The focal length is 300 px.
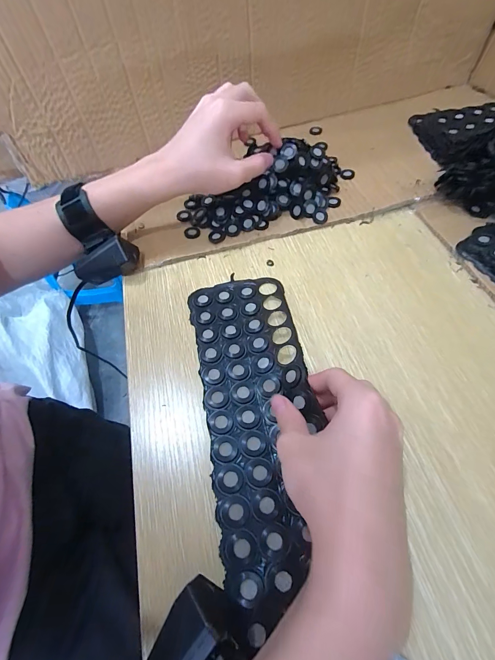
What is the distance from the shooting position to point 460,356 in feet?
0.912

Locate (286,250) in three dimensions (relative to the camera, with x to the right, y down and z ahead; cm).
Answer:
(4.4, -8.6, 36.4)

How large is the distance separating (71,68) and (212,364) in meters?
0.405

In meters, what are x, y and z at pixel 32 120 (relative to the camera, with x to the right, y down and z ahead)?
(-0.279, -0.265, 0.413)

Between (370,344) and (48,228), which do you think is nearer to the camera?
(370,344)

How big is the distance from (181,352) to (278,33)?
0.434 metres

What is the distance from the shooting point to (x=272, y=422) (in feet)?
0.798

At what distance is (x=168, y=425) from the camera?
248mm

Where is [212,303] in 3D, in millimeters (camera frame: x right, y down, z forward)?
(-38, -23, 318)

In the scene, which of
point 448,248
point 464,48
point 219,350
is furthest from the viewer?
point 464,48

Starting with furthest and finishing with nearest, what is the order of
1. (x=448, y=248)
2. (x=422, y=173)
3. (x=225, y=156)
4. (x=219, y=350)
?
(x=422, y=173), (x=448, y=248), (x=225, y=156), (x=219, y=350)

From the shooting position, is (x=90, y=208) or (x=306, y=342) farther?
(x=90, y=208)

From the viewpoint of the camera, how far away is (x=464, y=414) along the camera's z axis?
0.249 m

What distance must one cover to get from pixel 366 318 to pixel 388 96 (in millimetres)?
427

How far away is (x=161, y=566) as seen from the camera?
188 millimetres

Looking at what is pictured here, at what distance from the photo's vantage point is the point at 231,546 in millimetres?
194

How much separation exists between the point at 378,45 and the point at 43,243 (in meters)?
0.537

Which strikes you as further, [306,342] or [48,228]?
[48,228]

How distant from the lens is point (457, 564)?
0.187 m

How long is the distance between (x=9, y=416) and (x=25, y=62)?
416 millimetres

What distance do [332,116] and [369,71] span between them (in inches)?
3.04

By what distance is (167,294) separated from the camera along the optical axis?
33.2 centimetres

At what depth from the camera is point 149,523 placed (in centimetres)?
20.6
